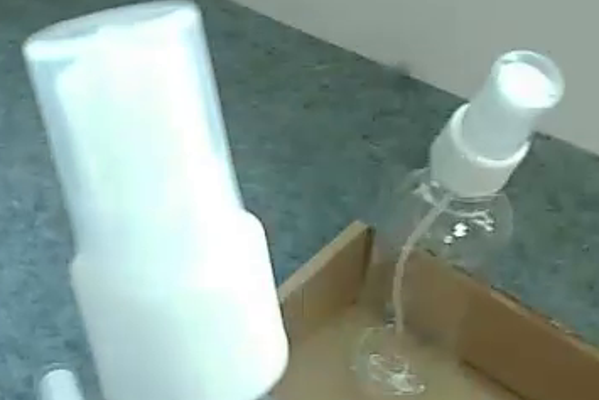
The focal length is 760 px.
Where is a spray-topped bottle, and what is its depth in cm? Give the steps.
Pixel: (451, 213)
Endpoints: (396, 192), (504, 247)
Size in the image = sqrt((504 - 396)^2 + (247 - 192)^2) = 121 px
True size: about 3.7 cm
Depth = focal length * true size / size in the image = 760 * 3.7 / 121 = 23.2 cm
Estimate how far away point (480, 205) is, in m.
0.225
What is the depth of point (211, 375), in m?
0.087
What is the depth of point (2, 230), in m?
0.350
